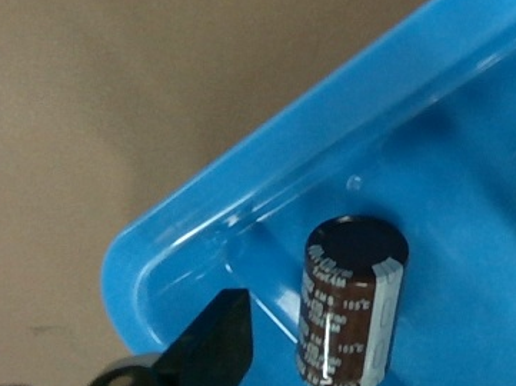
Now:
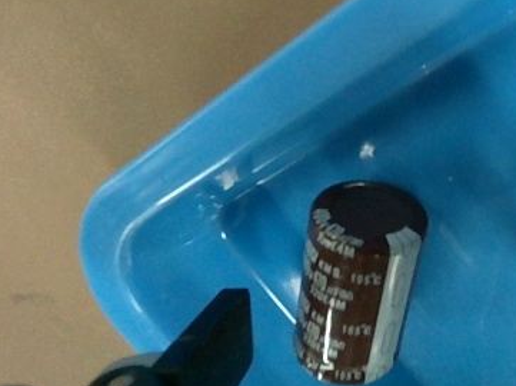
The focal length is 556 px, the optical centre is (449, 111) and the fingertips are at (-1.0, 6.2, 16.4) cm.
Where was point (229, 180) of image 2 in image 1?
[233, 220]
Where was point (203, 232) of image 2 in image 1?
[211, 266]
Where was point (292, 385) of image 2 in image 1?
out of view
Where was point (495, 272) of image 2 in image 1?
[473, 289]
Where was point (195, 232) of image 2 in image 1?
[203, 267]
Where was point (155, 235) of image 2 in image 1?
[169, 273]
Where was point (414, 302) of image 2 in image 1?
[401, 319]
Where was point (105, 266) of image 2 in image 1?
[124, 304]
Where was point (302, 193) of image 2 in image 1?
[298, 229]
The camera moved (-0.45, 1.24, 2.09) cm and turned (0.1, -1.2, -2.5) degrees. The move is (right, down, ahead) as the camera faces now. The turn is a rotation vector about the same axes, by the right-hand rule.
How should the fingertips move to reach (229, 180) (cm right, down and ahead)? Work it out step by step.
Same point in image 1: (233, 220)
Lens distortion: small
Corrected for the turn = (233, 220) rotated by (-0.1, 1.2, 2.5) degrees = (242, 211)
Shift in y = 211 - 180 = 31 px
Pixels from centre = 211 - 111 = 100 px
Depth = (focal length * move down - pixels from centre * move ahead) / shift = (556 * 1.24 - 100 * 2.09) / 31 = (689.44 - 209) / 31 = 480.44 / 31 = 15.5 cm
Right of the camera = (x - centre x) * depth / focal length = (229 - 449) * 15.5 / 556 = -6.1 cm
Down from the camera = (y - centre y) * depth / focal length = (180 - 111) * 15.5 / 556 = 1.9 cm
From the fingertips = (right, down, depth) - fingertips = (-6.1, 1.9, 15.5) - (-1.0, 6.2, 16.4) = (-5.1, -4.3, -0.9) cm
Between the fingers? no
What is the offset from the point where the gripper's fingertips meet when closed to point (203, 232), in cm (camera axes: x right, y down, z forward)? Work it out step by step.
Same point in image 1: (211, 266)
Lens distortion: small
Corrected for the turn = (211, 266) rotated by (-0.1, 1.2, 2.5) degrees = (218, 255)
Shift in y = 255 - 232 = 23 px
Pixels from centre = 255 - 111 = 144 px
Depth = (focal length * move down - pixels from centre * move ahead) / shift = (556 * 1.24 - 144 * 2.09) / 23 = (689.44 - 300.96) / 23 = 388.48 / 23 = 16.9 cm
Right of the camera = (x - centre x) * depth / focal length = (203 - 449) * 16.9 / 556 = -7.5 cm
Down from the camera = (y - centre y) * depth / focal length = (232 - 111) * 16.9 / 556 = 3.7 cm
From the fingertips = (right, down, depth) - fingertips = (-7.5, 3.7, 16.9) - (-1.0, 6.2, 16.4) = (-6.5, -2.5, 0.5) cm
Between the fingers? no
